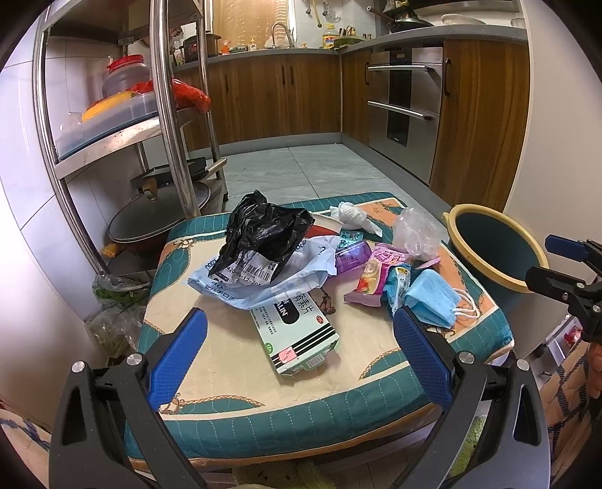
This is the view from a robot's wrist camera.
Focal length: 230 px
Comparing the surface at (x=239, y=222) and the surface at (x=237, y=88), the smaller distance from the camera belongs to the surface at (x=239, y=222).
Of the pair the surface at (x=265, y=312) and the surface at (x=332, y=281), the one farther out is the surface at (x=332, y=281).
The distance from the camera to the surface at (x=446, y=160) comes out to 687mm.
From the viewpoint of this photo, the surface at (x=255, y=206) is 258mm away.
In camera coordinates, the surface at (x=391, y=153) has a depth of 1067mm.
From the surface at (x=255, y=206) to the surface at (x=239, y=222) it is 27mm.
